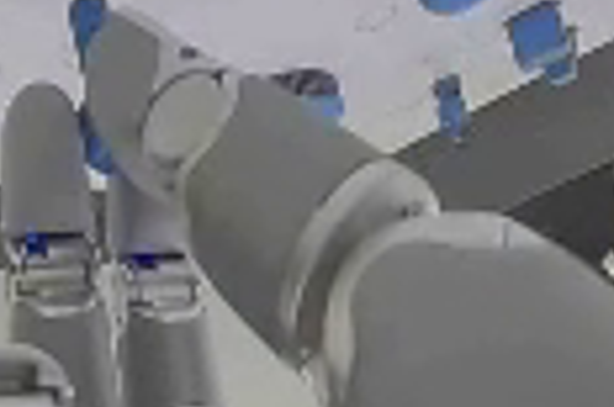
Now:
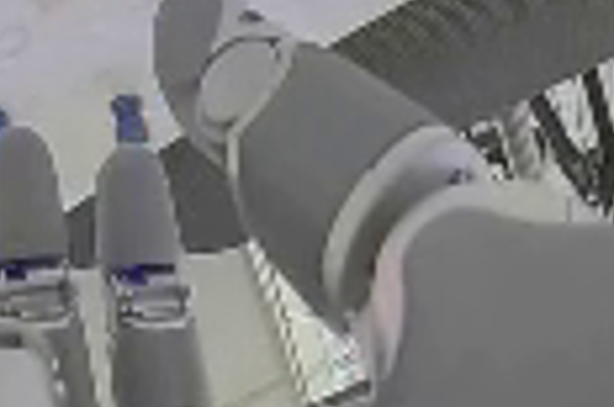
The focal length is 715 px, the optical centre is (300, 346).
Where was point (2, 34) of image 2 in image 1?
[387, 3]
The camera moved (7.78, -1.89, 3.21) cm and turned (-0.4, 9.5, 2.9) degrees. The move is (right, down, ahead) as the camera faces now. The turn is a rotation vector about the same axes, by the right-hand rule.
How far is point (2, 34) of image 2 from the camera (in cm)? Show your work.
In image 1: (387, 3)
Lens distortion: too large to triangulate
Depth ≈ 20.2 cm
